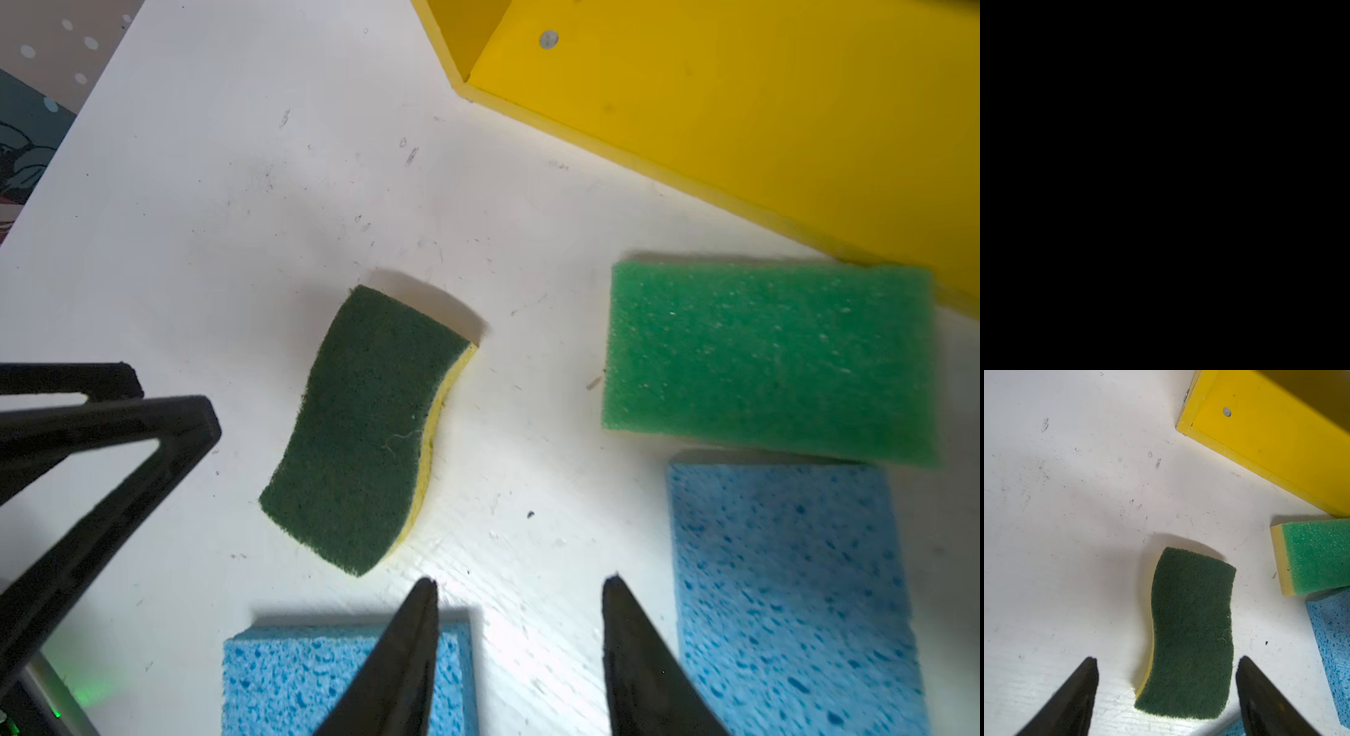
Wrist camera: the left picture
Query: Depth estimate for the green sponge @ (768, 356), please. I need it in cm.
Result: 14.9
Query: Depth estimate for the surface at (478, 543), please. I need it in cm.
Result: 19.3
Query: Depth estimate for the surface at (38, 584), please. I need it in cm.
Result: 10.6
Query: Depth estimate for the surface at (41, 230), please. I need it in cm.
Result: 32.8
